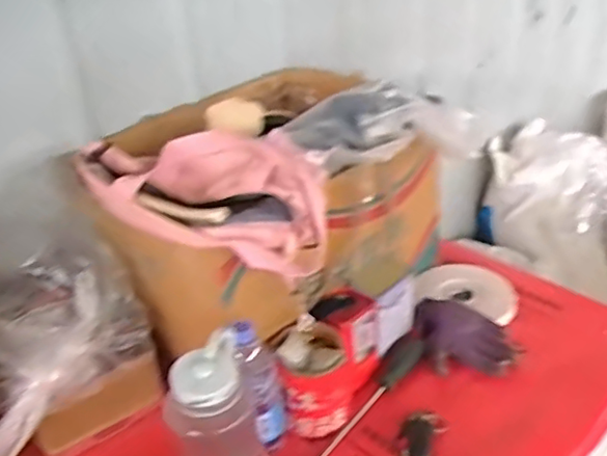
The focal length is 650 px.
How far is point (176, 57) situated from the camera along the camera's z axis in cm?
120.2

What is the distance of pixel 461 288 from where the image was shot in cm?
115.5

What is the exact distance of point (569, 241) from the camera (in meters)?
2.048

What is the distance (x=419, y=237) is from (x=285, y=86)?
0.422 m

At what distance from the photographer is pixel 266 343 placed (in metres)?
0.896

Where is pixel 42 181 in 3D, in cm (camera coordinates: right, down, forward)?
(-41.8, -7.5, 103.0)

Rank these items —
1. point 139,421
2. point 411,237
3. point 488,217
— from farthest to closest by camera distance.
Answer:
point 488,217 → point 411,237 → point 139,421

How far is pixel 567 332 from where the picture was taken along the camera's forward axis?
100.2cm

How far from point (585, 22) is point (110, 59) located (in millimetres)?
1863

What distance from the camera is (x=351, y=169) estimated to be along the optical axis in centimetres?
88.7

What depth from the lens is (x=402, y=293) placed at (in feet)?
3.232

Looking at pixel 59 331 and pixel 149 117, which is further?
pixel 149 117

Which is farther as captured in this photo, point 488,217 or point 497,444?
point 488,217

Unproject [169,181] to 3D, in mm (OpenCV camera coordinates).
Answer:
(-180, -63, 870)

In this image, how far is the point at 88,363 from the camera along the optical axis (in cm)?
80.7

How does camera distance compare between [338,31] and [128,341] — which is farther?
[338,31]

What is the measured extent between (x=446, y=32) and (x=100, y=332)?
125.7cm

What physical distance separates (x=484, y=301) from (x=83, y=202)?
26.39 inches

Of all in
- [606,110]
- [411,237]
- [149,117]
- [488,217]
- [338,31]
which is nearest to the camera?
[411,237]

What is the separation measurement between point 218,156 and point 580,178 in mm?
1563

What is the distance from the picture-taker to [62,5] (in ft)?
2.998

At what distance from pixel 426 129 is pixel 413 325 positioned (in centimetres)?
31.9

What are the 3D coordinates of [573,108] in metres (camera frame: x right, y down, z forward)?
(1.057, -0.468, 2.580)
